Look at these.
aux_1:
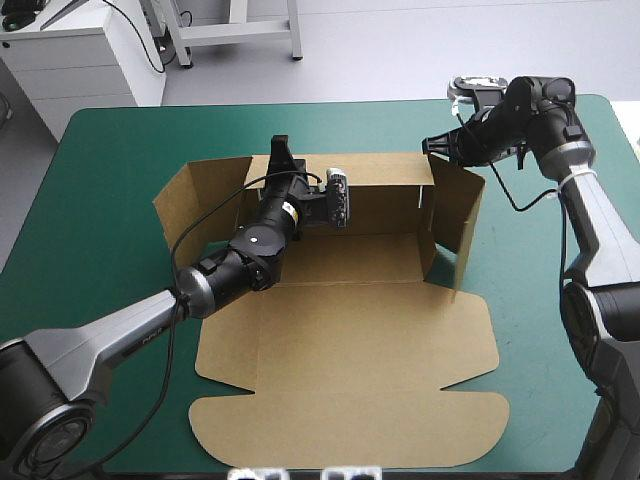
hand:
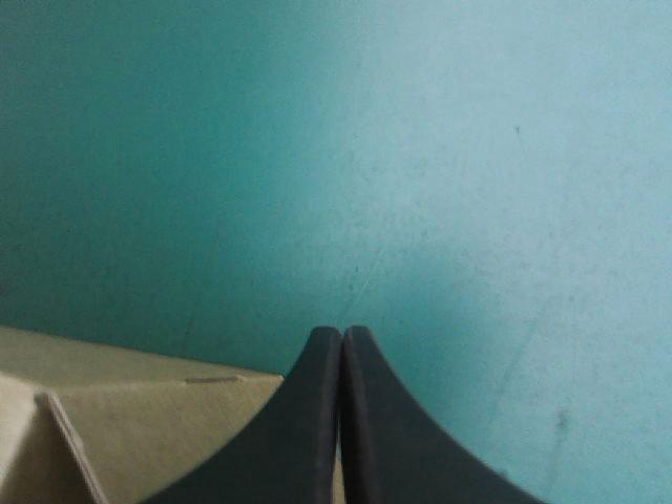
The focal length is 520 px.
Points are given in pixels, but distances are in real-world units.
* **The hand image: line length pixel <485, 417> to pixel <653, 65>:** 18.9 cm
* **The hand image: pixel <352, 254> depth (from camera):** 27.5 cm
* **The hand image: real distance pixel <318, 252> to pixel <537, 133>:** 12.7 cm
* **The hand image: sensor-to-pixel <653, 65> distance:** 25.4 cm
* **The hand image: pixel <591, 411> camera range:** 24.6 cm
